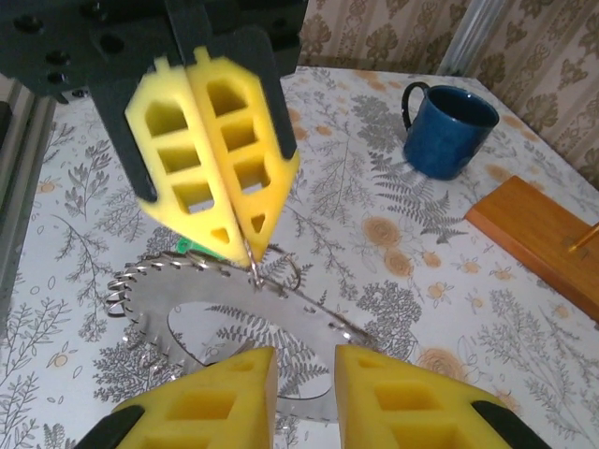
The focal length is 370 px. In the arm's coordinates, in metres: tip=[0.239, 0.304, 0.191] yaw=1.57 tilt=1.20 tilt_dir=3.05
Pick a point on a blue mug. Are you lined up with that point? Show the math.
Blue mug: at (454, 121)
Where the gripper would land if lowered vertically: below the picture
Gap right in the picture ≈ 0.190 m
Gap up in the picture ≈ 0.314 m
Picture right, in the arm's axes = (cos(yaw), sin(yaw)) = (cos(1.57), sin(1.57)) = (0.001, 1.000)
Picture up, in the arm's axes = (-sin(yaw), cos(yaw)) = (-1.000, 0.001)
Move = gap right × picture right + gap up × picture up = 0.190 × (0.001, 1.000) + 0.314 × (-1.000, 0.001) = (-0.314, 0.190) m
Goal = tip + move = (0.239, 0.304) + (-0.314, 0.190) = (-0.075, 0.494) m
Length of the move = √((-0.314)² + 0.190²) = 0.367 m
Lined up (within 0.02 m)? 0.367 ≥ 0.02, so no
